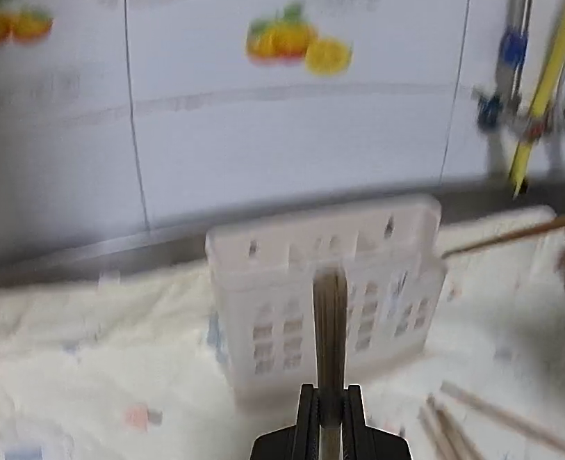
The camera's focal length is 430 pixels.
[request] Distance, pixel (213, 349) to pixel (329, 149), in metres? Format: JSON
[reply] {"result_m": 0.227}
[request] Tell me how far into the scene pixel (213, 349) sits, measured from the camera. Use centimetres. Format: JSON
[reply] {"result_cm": 40.1}
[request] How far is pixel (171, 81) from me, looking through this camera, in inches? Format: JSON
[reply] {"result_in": 13.4}
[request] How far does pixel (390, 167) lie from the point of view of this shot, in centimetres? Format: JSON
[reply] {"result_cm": 45.5}
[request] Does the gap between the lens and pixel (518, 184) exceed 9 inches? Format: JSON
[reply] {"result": true}
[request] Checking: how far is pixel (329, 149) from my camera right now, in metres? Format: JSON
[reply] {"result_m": 0.422}
